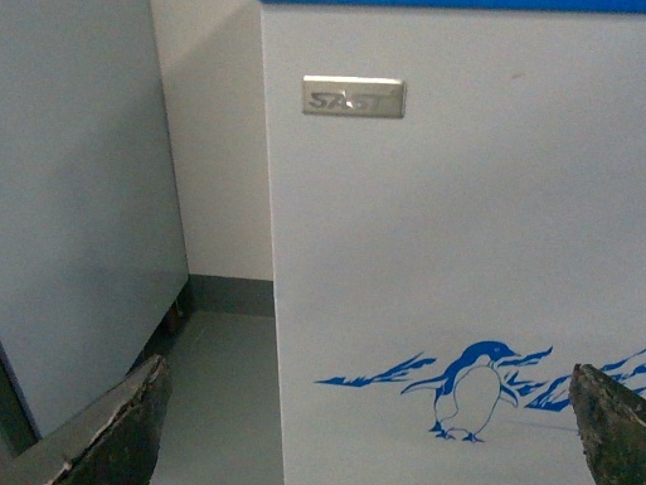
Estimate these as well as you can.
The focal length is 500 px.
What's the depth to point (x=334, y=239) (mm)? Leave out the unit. 402
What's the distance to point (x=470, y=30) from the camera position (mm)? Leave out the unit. 311
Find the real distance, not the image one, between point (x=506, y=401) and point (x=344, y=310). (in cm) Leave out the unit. 17.4
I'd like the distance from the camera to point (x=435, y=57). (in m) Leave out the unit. 0.320
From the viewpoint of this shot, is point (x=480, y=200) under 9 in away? no
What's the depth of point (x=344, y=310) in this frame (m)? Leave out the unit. 0.432
